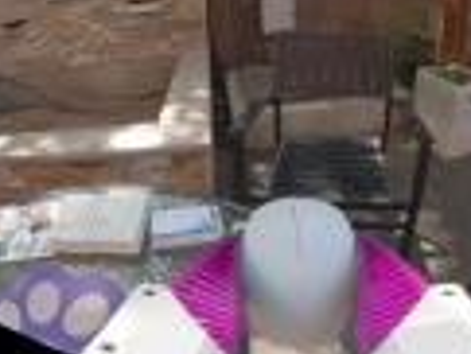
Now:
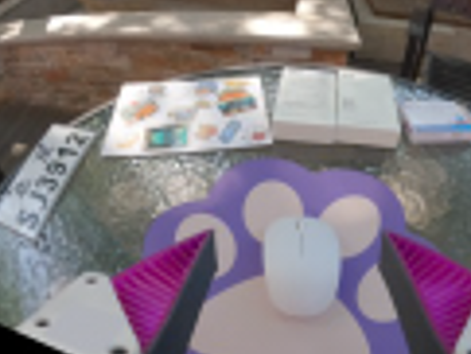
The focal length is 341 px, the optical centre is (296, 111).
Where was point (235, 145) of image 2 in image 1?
[32, 256]
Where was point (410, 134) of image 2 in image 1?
[152, 241]
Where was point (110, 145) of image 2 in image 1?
out of view
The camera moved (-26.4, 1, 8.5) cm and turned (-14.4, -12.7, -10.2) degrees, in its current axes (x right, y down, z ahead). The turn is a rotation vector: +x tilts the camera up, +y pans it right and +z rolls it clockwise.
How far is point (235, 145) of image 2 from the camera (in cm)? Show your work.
Same point in image 1: (32, 256)
Lens distortion: too large to triangulate
Depth ≈ 39.2 cm
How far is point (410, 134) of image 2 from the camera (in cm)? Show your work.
Same point in image 1: (152, 241)
Lens distortion: too large to triangulate
Depth ≈ 40.9 cm
